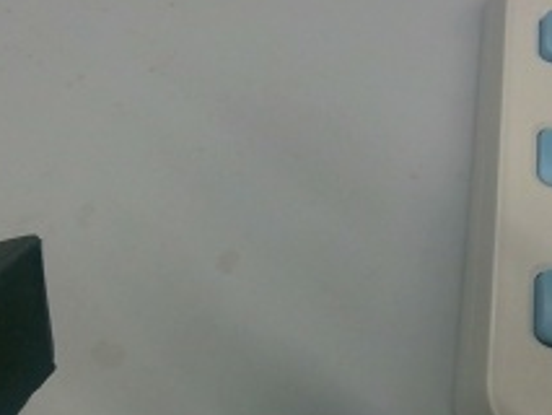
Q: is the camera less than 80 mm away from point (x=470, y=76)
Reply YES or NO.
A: NO.
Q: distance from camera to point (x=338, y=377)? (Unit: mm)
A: 151 mm.
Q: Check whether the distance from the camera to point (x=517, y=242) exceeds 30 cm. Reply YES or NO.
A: NO.
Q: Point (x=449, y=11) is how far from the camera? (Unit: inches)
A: 8.4 in.
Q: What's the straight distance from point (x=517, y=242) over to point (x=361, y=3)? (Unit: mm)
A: 119 mm.
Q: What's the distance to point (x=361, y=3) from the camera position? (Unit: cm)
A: 21.7 cm.
